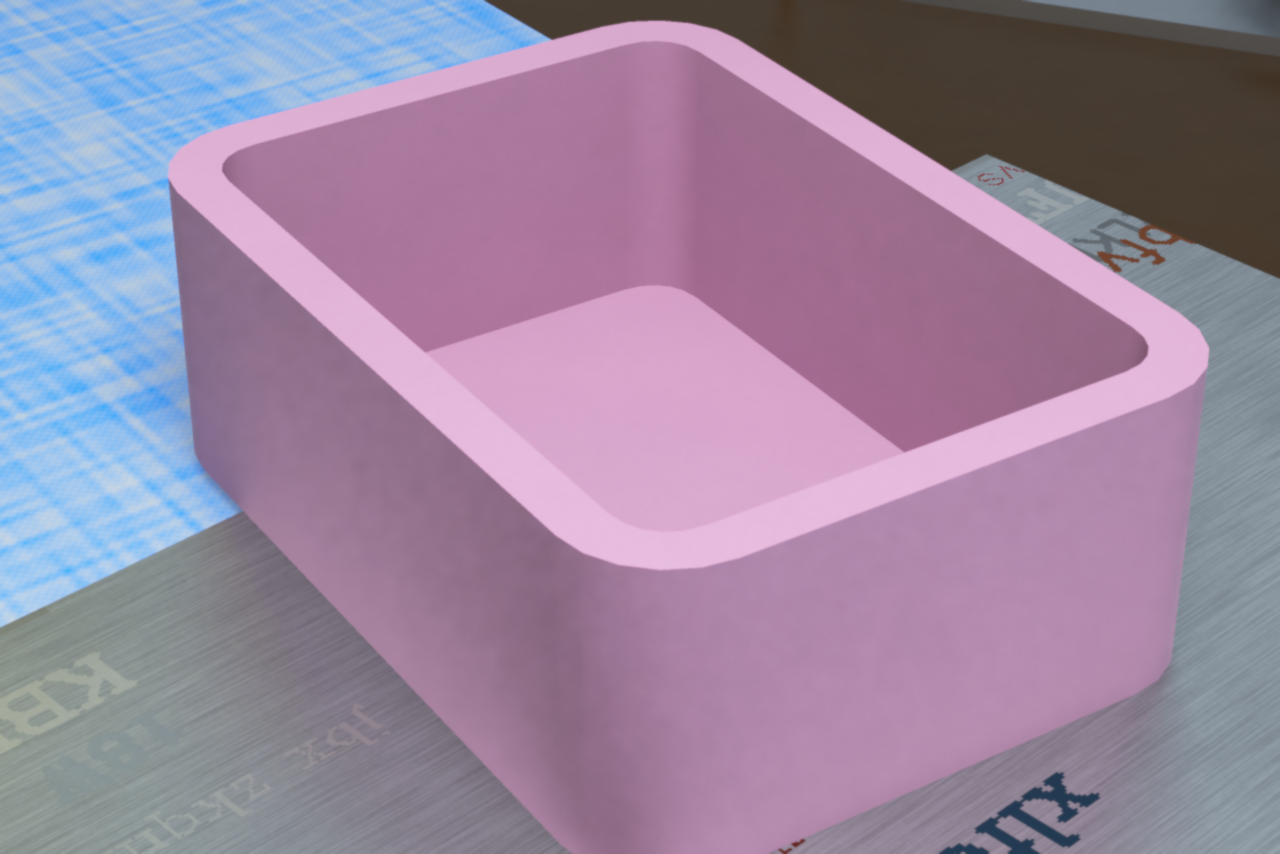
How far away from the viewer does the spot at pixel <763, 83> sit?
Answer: Roughly 453 millimeters from the viewpoint.
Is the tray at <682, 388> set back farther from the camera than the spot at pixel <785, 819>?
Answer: yes
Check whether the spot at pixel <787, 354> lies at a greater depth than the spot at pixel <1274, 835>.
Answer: yes
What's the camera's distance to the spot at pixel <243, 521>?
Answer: The spot at pixel <243, 521> sits about 435 millimeters away.
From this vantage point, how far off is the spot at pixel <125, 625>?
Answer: Approximately 412 millimeters.
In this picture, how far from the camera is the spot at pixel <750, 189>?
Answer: Looks like 462 millimeters.
